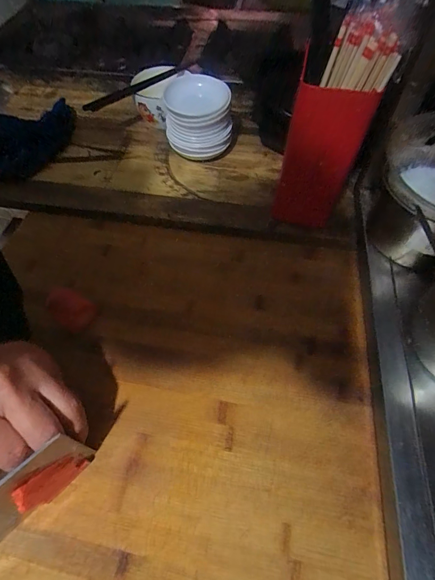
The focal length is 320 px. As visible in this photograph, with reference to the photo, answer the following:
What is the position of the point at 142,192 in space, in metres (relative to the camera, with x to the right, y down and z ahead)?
(-0.107, -0.139, 0.460)

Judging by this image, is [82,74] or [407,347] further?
[82,74]

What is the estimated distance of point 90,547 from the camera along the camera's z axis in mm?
255

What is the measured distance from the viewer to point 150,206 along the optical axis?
0.45 meters

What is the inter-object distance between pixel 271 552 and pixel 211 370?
0.513ft

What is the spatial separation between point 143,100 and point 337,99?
0.33 meters

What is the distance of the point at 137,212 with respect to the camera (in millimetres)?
443

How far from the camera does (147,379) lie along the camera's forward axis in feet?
1.09

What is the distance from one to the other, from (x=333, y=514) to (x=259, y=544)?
6.5 centimetres

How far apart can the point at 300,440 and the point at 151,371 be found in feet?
0.53

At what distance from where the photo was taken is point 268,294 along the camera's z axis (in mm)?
389

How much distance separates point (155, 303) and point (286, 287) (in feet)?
0.53

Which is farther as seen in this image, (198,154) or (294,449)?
(198,154)

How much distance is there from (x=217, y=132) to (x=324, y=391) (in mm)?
368

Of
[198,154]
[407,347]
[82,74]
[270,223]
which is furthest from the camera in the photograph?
[82,74]

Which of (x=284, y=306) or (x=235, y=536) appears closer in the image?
(x=235, y=536)

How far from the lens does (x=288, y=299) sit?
15.15 inches

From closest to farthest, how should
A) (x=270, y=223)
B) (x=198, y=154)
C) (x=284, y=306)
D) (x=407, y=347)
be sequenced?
(x=407, y=347) → (x=284, y=306) → (x=270, y=223) → (x=198, y=154)

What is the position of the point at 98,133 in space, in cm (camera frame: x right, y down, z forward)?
(-20.2, -26.6, 54.5)

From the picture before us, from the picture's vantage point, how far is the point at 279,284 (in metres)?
0.40

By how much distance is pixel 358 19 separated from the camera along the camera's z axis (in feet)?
0.93

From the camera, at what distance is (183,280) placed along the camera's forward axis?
0.40m

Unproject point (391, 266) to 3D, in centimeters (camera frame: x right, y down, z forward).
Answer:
(20.3, -2.7, 37.3)
